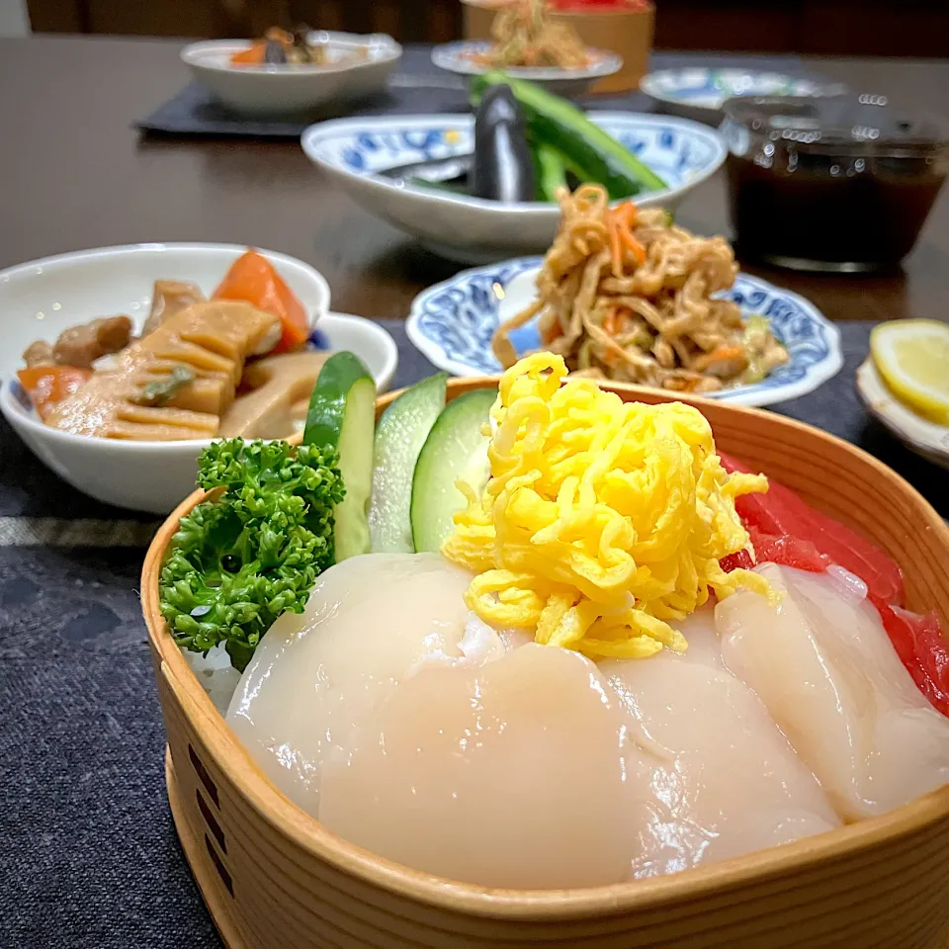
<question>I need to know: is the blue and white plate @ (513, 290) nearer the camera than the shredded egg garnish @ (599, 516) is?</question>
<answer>No.</answer>
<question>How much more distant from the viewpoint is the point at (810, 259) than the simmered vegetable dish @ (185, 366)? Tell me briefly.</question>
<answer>0.17 m farther.</answer>
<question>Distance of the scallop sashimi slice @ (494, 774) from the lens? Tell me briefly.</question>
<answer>0.27 m, roughly.</answer>
